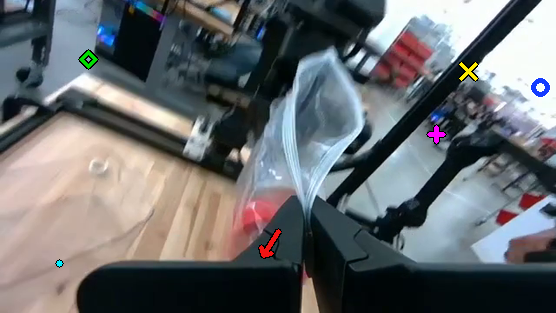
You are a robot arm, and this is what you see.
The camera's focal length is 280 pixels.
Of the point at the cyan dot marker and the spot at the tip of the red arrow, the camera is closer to the spot at the tip of the red arrow.
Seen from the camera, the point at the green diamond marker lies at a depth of 219 centimeters.
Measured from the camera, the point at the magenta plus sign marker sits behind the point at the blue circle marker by 136 centimeters.
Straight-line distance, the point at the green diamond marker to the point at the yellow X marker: 256 centimeters.
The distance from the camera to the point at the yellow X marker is 60 centimeters.
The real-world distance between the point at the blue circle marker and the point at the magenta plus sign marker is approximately 163 centimeters.
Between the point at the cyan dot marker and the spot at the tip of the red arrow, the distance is 51 centimeters.
